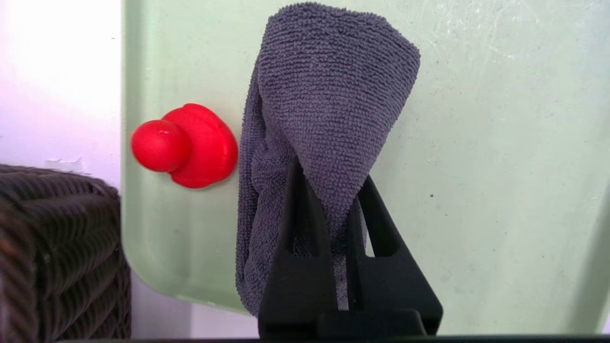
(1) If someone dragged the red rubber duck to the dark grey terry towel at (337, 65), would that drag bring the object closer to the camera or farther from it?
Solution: closer
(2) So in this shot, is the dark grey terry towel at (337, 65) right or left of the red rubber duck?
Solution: right
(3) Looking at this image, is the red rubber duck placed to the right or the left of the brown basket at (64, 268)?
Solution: right
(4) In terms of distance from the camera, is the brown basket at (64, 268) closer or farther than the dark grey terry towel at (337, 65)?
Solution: farther
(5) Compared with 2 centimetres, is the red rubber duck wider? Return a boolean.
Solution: true
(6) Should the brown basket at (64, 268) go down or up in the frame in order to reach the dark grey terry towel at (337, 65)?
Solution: up
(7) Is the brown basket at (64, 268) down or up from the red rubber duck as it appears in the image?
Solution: down
